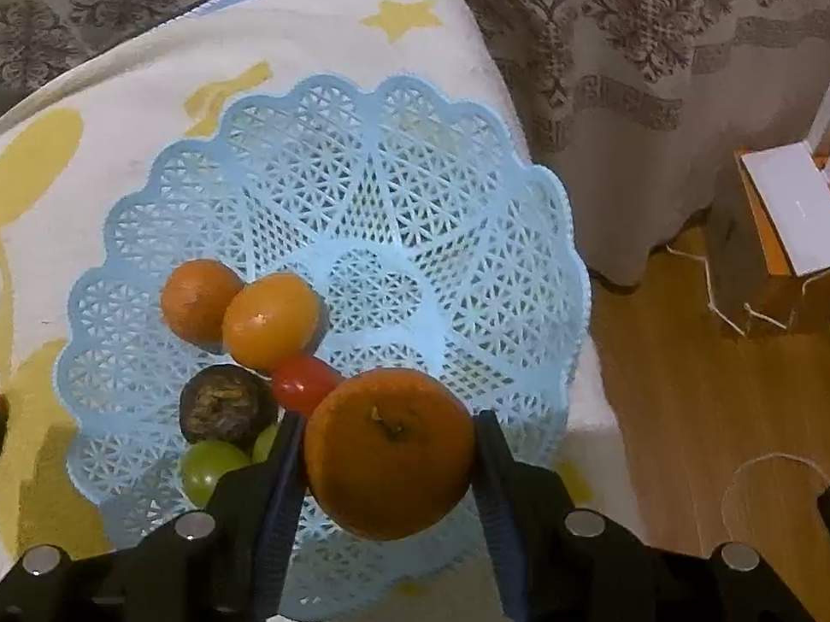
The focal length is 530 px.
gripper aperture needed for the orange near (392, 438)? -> Edge to edge, the orange near (392, 438) spans 1.4 in.
